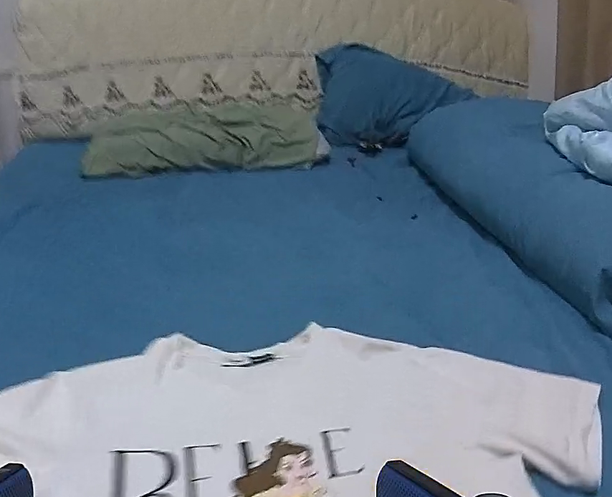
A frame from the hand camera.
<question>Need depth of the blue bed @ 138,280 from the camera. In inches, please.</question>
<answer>The blue bed @ 138,280 is at a depth of 31.2 inches.</answer>
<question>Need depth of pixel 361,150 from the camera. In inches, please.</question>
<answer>Pixel 361,150 is at a depth of 61.2 inches.</answer>
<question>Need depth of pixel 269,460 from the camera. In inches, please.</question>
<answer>Pixel 269,460 is at a depth of 18.4 inches.</answer>
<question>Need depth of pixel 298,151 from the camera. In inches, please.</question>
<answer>Pixel 298,151 is at a depth of 54.3 inches.</answer>
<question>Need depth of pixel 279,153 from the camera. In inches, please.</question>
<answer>Pixel 279,153 is at a depth of 53.9 inches.</answer>
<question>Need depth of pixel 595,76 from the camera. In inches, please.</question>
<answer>Pixel 595,76 is at a depth of 49.6 inches.</answer>
